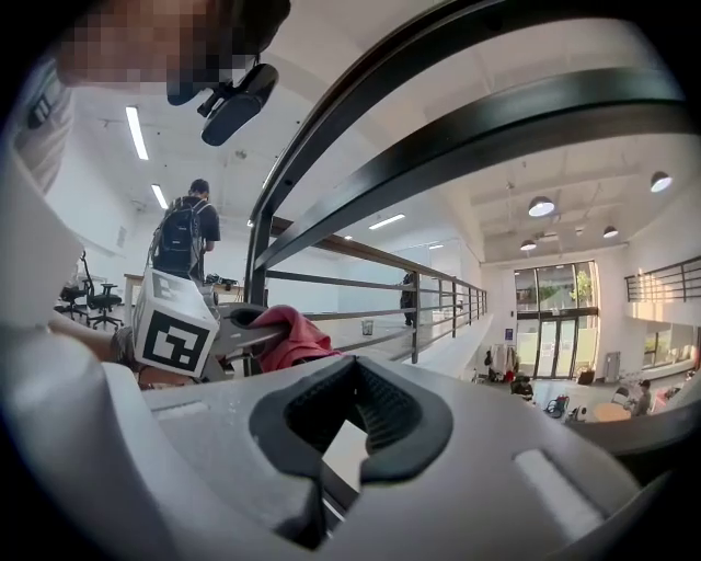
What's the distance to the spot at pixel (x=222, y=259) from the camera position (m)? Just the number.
4.69
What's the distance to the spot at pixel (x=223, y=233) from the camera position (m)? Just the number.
4.70
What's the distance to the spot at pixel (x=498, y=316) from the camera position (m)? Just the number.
4.89
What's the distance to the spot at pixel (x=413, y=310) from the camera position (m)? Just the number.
1.33
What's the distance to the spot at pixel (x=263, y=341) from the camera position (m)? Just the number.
0.18
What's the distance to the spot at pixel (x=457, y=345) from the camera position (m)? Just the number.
1.86
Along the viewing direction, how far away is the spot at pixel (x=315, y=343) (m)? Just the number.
0.22
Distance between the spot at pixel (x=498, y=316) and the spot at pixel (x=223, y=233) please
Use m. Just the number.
10.18
